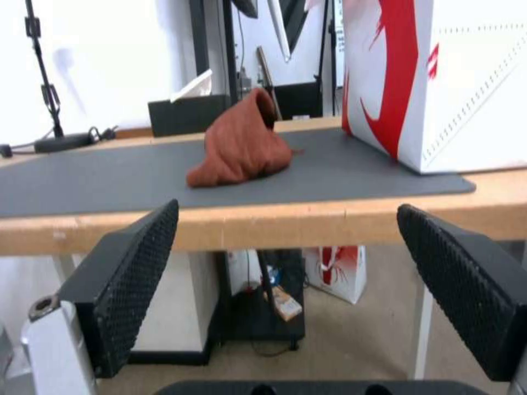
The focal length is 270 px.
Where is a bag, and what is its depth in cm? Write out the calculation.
Pixel: (335, 269)
Edge pixels: (307, 275), (365, 274)
Apparent size = √((365 − 307)² + (275 − 274)²) = 58 px
Actual size ≈ 30.8 cm
Depth = focal length × actual size ÷ apparent size = 270 × 30.8 ÷ 58 = 143.4 cm
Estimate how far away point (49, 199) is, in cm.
32.1
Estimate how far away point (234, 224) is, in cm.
22.7
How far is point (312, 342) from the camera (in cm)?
119.1
